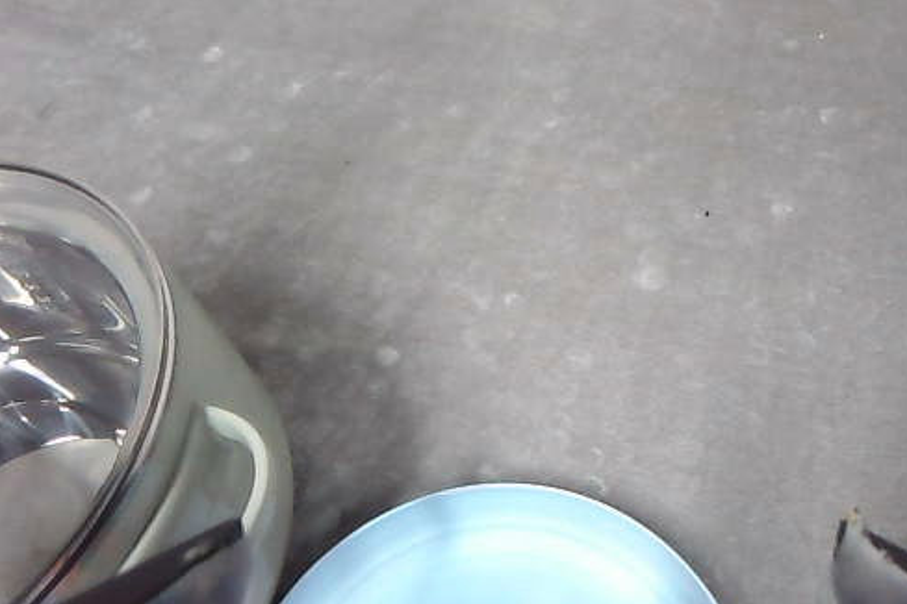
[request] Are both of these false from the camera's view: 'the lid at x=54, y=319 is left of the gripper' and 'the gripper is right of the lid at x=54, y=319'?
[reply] no
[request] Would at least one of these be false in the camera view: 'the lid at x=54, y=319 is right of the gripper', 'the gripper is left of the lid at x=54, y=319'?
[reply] yes
